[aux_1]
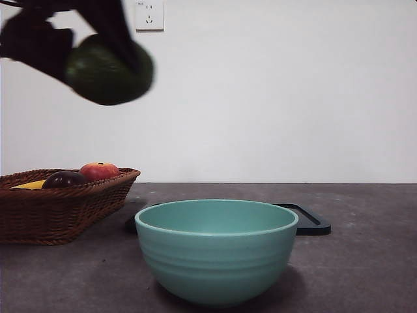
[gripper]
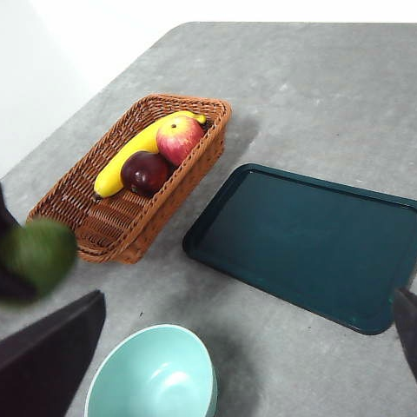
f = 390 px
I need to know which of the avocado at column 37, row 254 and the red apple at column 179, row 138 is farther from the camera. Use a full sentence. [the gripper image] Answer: Comparing the red apple at column 179, row 138 and the avocado at column 37, row 254, the more distant object is the red apple.
